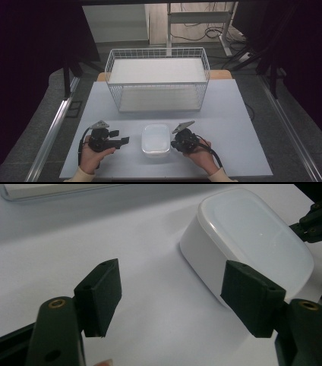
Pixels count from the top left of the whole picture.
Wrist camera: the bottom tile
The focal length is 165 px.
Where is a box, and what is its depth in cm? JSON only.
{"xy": [250, 248], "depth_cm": 15.6}
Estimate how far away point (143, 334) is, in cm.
14.5
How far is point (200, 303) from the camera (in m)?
0.182
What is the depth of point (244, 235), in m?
0.162
